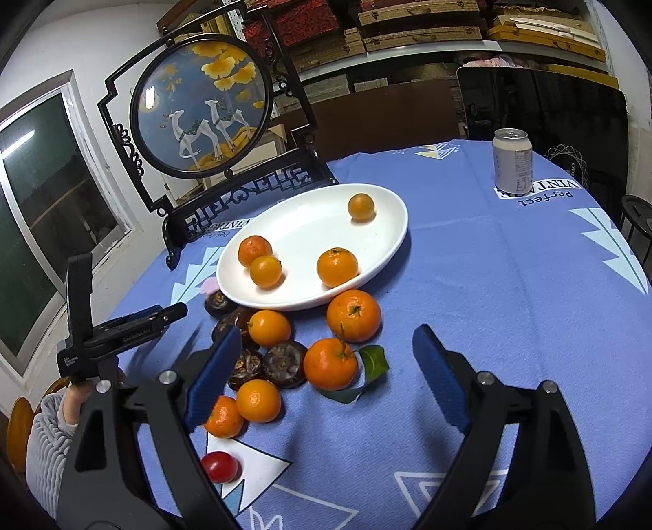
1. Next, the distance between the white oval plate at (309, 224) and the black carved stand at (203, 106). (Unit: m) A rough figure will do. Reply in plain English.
Somewhere around 0.32 m.
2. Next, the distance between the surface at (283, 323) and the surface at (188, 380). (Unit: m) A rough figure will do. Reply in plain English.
Somewhere around 0.15 m.
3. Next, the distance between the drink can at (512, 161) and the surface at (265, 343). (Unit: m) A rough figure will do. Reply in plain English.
Somewhere around 0.38 m.
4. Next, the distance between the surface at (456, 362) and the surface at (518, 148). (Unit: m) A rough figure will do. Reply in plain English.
Somewhere around 0.33 m.
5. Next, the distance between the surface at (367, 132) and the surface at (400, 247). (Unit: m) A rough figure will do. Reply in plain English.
Somewhere around 0.95 m.
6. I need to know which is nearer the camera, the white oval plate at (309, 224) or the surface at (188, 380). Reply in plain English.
Going with the surface at (188, 380).
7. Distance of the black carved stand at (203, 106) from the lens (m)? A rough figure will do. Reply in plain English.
Close to 0.37 m.
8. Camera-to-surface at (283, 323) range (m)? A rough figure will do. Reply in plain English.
It's about 0.22 m away.
